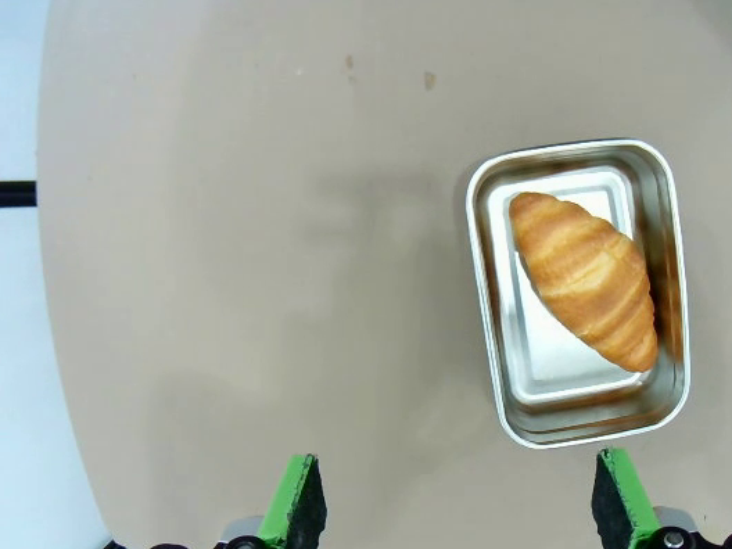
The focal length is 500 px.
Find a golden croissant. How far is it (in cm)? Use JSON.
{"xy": [585, 269], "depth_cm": 29.3}
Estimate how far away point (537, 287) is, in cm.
31.0
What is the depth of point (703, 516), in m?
0.380
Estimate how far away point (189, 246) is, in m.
0.353
